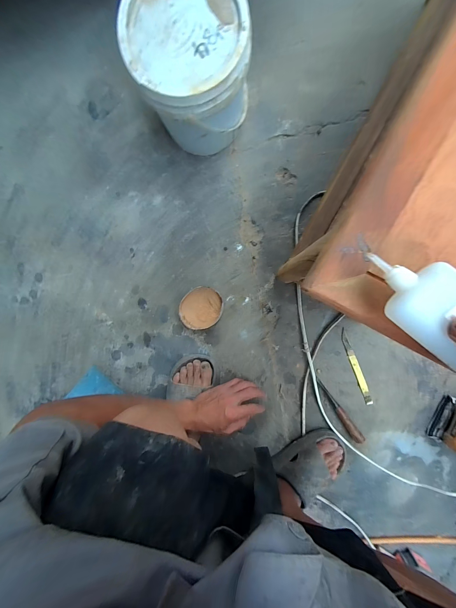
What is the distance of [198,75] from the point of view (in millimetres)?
353

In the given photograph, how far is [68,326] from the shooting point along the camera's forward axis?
1.915 ft

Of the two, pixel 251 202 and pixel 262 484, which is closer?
pixel 262 484

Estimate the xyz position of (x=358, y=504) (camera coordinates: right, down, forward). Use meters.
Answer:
(0.308, 0.475, 0.565)

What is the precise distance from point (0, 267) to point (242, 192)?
614mm

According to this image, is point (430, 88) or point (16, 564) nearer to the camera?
point (16, 564)

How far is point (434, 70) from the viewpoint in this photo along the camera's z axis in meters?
0.192

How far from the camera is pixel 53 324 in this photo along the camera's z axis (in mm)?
587

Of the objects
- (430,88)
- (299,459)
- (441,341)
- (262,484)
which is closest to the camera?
(441,341)

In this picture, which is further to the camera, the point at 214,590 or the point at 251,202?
the point at 251,202

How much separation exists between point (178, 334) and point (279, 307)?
0.247 meters

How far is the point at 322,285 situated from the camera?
21.0cm

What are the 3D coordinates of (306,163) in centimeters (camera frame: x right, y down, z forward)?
(16.8, -30.3, 51.5)

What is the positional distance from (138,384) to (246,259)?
39.9cm

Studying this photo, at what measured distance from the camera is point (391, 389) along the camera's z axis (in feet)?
1.775

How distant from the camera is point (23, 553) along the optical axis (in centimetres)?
11.9

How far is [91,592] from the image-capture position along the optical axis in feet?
0.374

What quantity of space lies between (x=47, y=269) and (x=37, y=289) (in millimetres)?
53

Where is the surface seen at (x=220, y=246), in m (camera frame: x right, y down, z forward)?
(-0.018, -0.130, 0.543)

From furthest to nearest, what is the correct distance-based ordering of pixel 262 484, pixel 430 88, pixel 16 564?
pixel 262 484 → pixel 430 88 → pixel 16 564

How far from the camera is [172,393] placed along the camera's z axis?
0.529 metres

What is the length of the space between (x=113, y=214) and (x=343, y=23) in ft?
2.051

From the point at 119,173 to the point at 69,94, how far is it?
0.212 metres
